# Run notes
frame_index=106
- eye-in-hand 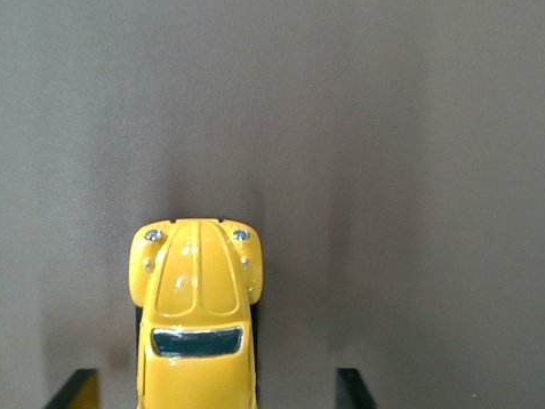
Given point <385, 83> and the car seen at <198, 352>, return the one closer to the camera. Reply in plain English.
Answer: When point <385, 83> and the car seen at <198, 352> are compared by distance to the camera, the closer is the car seen at <198, 352>.
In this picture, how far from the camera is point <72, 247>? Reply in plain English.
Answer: The range from the camera to point <72, 247> is 163 millimeters.
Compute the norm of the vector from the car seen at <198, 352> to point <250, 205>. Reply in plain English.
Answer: Measured point to point, the car seen at <198, 352> and point <250, 205> are 60 millimeters apart.
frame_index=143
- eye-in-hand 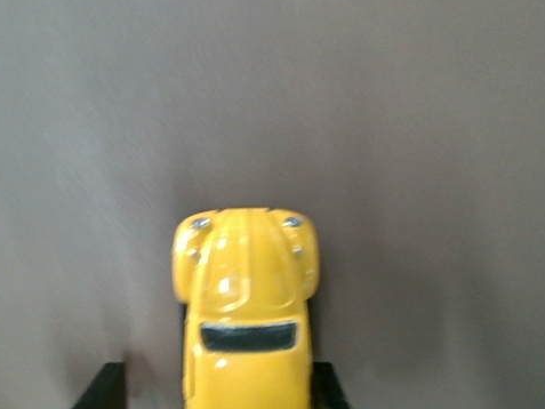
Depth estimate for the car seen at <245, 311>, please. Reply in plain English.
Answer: In this image, the depth of the car seen at <245, 311> is roughly 122 millimeters.
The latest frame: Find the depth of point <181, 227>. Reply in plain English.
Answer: As far as I can tell, point <181, 227> is 139 millimeters from the camera.
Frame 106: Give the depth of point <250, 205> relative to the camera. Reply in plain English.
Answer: From where the picture was taken, point <250, 205> is about 174 millimeters away.
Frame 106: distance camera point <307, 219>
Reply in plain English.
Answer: The distance from the camera to point <307, 219> is 178 millimeters.
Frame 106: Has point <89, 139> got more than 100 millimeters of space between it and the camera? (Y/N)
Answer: Y
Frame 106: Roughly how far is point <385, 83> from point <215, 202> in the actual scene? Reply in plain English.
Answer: distance from point <385, 83> to point <215, 202> is roughly 83 millimeters
